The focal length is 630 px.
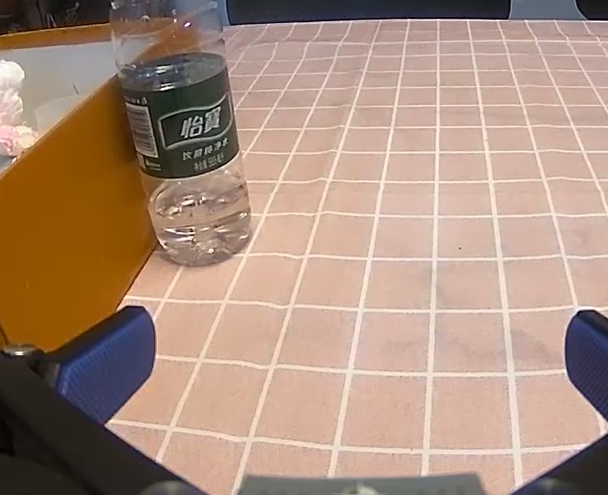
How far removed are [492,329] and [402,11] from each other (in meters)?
0.621

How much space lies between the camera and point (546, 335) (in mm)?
299

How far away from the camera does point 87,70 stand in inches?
18.89

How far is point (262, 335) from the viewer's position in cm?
32.9

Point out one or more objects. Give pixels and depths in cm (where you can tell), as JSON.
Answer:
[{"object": "clear water bottle", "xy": [180, 89]}, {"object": "orange cardboard box", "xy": [49, 218], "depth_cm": 28.6}]

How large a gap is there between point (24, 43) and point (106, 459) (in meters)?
0.508

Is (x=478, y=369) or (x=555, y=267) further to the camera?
(x=555, y=267)

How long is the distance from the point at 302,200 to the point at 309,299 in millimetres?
99

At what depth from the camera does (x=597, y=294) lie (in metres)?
0.315

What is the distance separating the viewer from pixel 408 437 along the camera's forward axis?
26.6 centimetres

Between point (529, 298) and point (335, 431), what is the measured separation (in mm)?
126

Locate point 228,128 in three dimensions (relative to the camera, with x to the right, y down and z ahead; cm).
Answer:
(-4.2, -6.5, 34.5)

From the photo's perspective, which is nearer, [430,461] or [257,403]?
[430,461]

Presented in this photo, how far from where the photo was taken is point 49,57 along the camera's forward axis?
1.583ft

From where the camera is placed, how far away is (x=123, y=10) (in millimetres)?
299

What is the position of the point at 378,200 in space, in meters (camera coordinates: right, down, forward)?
(0.049, -0.030, 0.417)

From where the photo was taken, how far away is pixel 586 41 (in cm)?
64.6

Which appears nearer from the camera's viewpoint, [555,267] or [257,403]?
[257,403]
